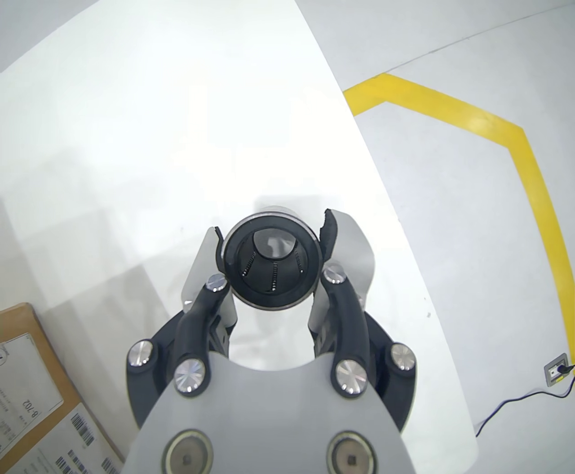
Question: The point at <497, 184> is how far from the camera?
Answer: The camera sees the point at <497, 184> at a depth of 72.4 centimeters.

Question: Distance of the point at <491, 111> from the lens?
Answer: Measured from the camera, the point at <491, 111> is 71.2 centimeters away.

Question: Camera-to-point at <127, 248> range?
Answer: The camera is separated from the point at <127, 248> by 18.6 centimeters.

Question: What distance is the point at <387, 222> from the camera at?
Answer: Measured from the camera, the point at <387, 222> is 17.4 centimeters away.

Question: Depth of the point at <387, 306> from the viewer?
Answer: The camera's distance to the point at <387, 306> comes out to 18.1 centimeters.

